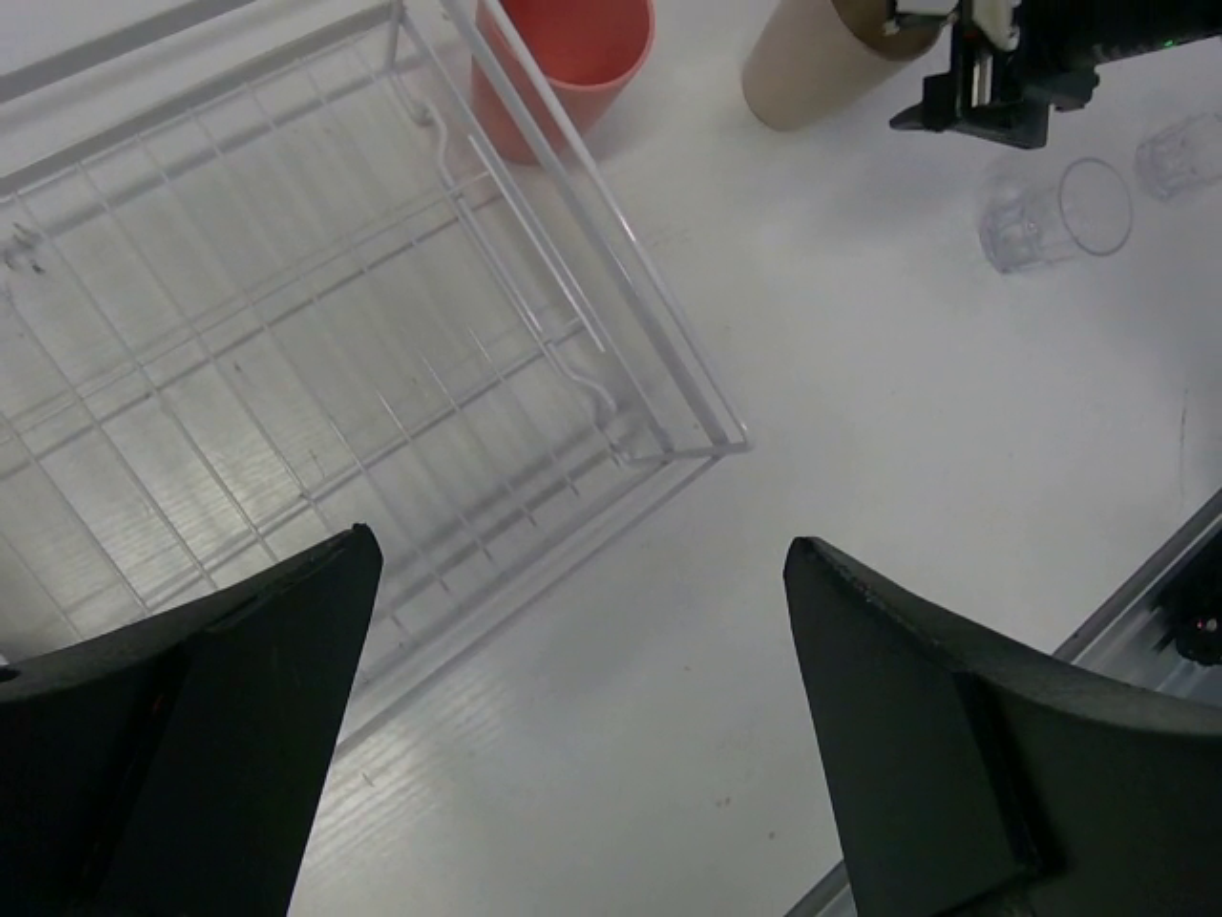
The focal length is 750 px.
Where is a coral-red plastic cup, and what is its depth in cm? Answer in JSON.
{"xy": [592, 46], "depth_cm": 37.2}
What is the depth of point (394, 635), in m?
0.39
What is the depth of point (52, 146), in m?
0.35
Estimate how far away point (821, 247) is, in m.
0.48
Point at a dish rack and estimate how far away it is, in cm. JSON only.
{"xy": [294, 316], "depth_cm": 38.0}
